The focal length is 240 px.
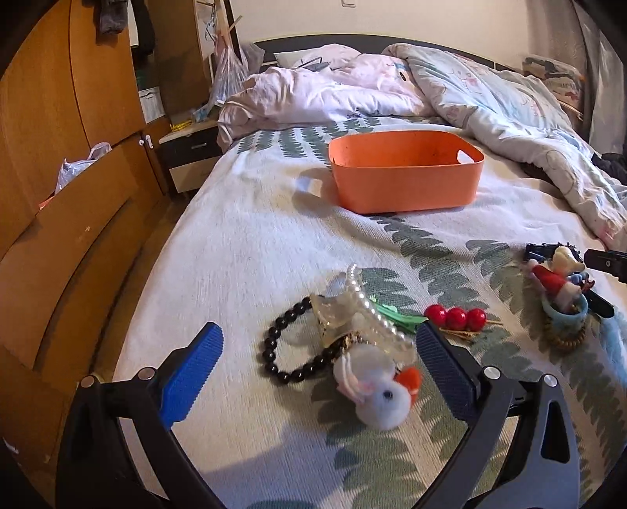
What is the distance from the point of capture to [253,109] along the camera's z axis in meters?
0.631

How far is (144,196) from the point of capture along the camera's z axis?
3.380 feet

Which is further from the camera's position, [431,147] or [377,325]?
[431,147]

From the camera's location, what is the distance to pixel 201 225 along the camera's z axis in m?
0.300

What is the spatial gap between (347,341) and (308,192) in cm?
22.0

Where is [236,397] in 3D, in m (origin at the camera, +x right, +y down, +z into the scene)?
(-0.052, 0.094, 0.133)

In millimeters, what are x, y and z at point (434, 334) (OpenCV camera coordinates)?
(50, 34, 89)

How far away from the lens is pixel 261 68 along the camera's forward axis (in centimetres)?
103.5

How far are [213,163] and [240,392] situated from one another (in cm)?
129.3

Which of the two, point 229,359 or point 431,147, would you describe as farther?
point 431,147

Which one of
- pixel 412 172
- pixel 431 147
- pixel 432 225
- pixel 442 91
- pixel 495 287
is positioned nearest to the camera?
pixel 495 287

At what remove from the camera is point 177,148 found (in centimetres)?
109.1

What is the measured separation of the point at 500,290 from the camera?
177 millimetres

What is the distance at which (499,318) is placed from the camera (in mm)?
160

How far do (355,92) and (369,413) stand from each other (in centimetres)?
76.2

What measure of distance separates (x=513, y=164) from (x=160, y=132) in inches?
66.19

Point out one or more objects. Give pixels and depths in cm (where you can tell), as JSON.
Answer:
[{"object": "black bead bracelet", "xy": [292, 345]}, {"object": "nightstand", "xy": [188, 153], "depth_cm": 111.5}, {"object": "white fluffy bird clip", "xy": [382, 396], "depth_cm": 10.3}, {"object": "plush toy", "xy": [560, 286]}, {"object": "orange basket", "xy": [408, 184], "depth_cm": 24.2}]

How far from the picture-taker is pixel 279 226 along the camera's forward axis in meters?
0.270
